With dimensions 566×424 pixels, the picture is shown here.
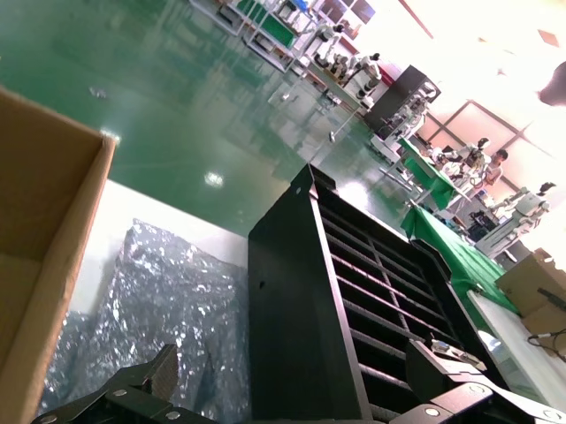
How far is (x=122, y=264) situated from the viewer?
1.247ft

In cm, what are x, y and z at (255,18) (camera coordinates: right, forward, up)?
(-44.3, 599.8, 333.4)

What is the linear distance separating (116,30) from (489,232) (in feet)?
17.207

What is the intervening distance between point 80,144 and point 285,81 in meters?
5.948

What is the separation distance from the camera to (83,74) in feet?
6.705

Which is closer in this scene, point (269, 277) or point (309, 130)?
point (269, 277)

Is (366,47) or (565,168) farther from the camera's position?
(366,47)

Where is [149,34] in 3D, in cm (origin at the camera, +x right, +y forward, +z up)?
(-122.3, 322.1, 164.5)

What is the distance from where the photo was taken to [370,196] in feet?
13.983

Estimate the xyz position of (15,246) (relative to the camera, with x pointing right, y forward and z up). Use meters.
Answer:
(-0.238, 0.308, -0.032)

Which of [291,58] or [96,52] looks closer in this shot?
[96,52]

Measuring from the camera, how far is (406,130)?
6419mm

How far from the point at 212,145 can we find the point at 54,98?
1.019 m

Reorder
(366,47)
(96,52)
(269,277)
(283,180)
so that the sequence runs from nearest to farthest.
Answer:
(269,277) < (96,52) < (283,180) < (366,47)

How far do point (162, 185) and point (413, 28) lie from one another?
7.372m

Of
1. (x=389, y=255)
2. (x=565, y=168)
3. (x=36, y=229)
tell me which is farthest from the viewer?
(x=565, y=168)

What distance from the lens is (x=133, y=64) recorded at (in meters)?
2.585

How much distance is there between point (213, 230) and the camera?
55.0cm

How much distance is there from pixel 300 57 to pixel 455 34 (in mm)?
3403

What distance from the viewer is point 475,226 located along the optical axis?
5.697 m

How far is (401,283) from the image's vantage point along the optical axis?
0.532m

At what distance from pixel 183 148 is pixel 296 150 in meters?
1.692

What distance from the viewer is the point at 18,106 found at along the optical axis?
23.3cm
